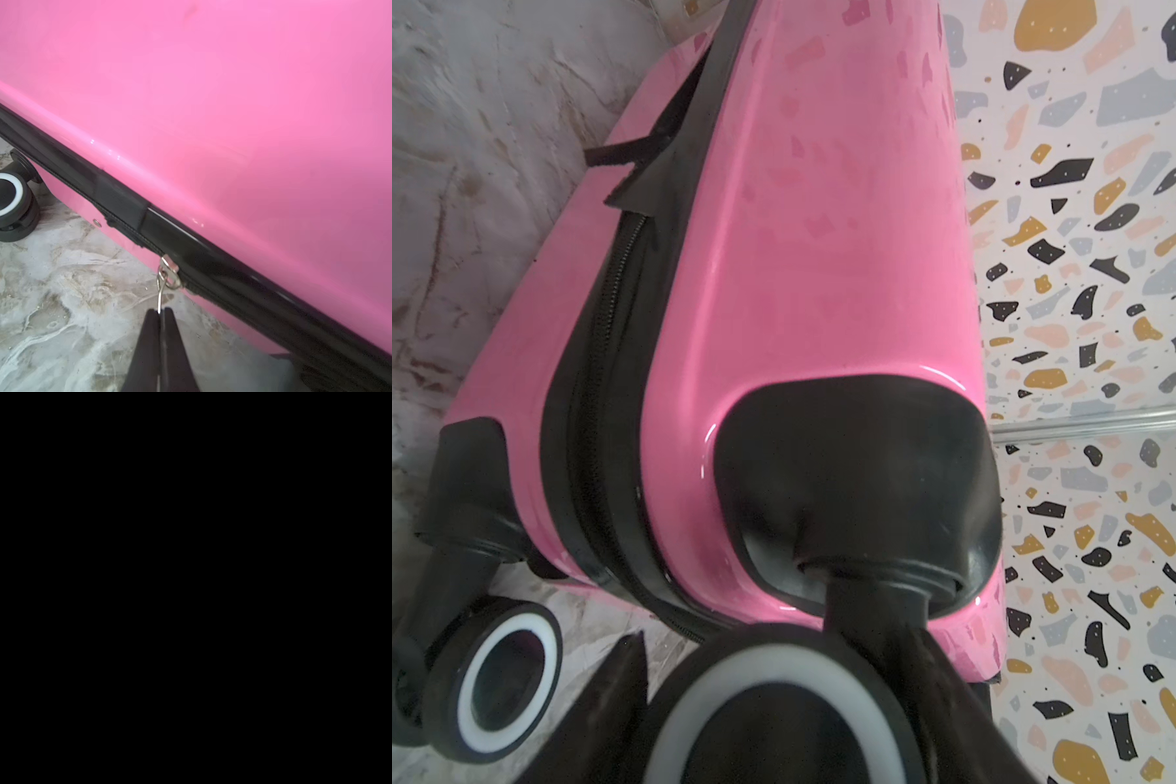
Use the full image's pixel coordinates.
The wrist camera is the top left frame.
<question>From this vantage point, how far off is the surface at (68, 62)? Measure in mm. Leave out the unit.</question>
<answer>70</answer>
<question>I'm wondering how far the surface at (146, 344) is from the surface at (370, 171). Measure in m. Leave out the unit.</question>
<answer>0.076</answer>
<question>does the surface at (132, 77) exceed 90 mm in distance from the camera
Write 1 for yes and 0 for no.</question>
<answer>0</answer>
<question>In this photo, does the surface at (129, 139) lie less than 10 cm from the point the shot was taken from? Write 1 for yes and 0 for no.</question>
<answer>1</answer>
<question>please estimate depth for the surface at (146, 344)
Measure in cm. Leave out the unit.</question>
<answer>7.0</answer>
